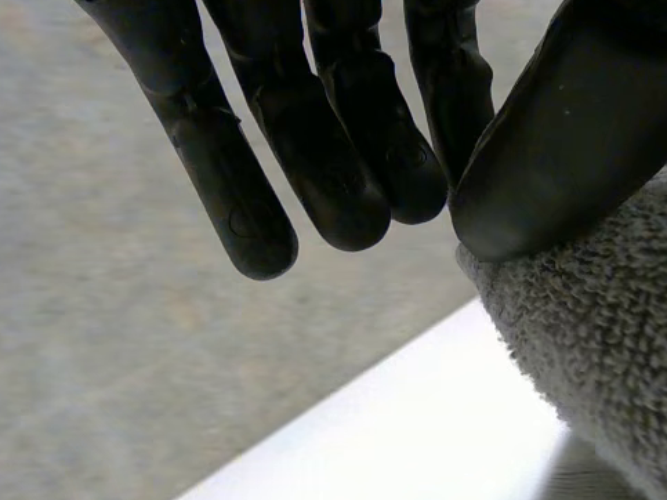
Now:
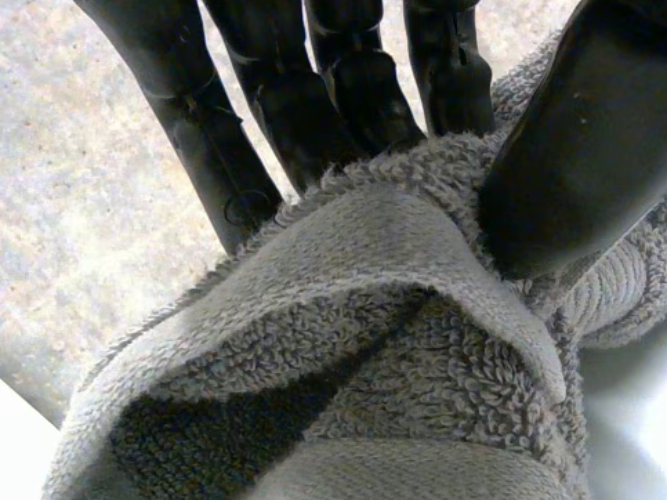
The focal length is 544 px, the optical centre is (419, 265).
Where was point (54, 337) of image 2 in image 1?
[3, 488]
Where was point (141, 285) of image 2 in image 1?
[119, 428]
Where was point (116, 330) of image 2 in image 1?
[78, 482]
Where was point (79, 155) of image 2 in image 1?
[77, 281]
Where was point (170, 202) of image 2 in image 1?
[166, 337]
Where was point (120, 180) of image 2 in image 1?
[117, 310]
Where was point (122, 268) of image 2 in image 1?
[100, 408]
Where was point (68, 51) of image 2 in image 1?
[87, 177]
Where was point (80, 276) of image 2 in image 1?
[49, 415]
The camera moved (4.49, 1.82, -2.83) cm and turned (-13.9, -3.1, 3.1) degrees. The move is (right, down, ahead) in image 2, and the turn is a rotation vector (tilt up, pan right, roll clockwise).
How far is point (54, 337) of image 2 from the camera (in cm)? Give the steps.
Match in image 1: (3, 488)
Lens distortion: small
With the camera's turn undone = (3, 488) rotated by (13.9, 3.1, -3.1) degrees = (81, 359)
Shift in x = 81 − 54 = 27 px
Pixels from centre = 81 − 419 = -338 px
Depth = (focal length × move right − pixels from centre × move ahead) / shift = (544 × 4.49 − (-338) × (-2.83)) / 27 = (2442.56 − 956.54) / 27 = 1486.02 / 27 = 55.0 cm
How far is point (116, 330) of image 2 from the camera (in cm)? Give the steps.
Match in image 1: (78, 482)
Lens distortion: small
With the camera's turn undone = (78, 482) rotated by (13.9, 3.1, -3.1) degrees = (146, 351)
Shift in x = 146 − 116 = 30 px
Pixels from centre = 146 − 419 = -273 px
Depth = (focal length × move right − pixels from centre × move ahead) / shift = (544 × 4.49 − (-273) × (-2.83)) / 30 = (2442.56 − 772.59) / 30 = 1669.97 / 30 = 55.7 cm
